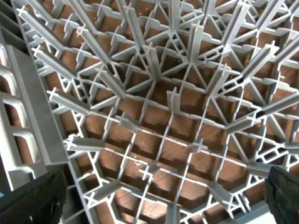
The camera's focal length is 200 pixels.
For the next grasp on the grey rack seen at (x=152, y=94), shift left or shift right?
I'm going with left.
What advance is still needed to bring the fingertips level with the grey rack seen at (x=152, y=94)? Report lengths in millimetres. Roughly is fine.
Still 196 millimetres.
